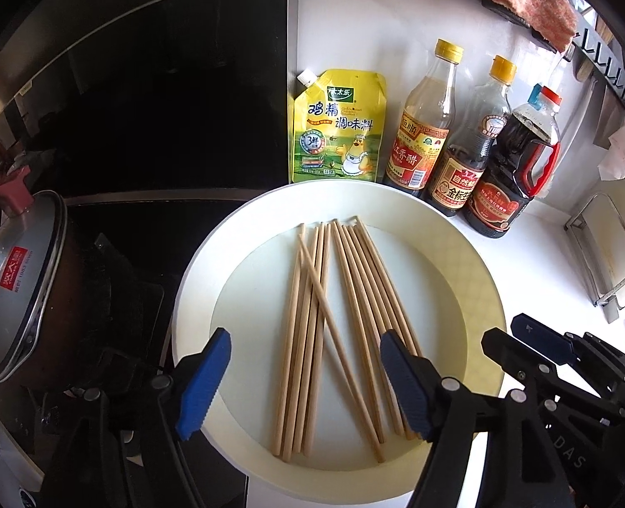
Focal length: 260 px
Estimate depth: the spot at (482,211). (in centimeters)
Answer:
roughly 32.6 centimetres
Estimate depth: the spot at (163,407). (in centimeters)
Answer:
roughly 5.9 centimetres
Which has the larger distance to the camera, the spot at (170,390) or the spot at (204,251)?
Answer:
the spot at (204,251)
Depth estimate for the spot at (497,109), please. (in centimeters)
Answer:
roughly 21.0 centimetres
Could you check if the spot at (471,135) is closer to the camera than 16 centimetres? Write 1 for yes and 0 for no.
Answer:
0
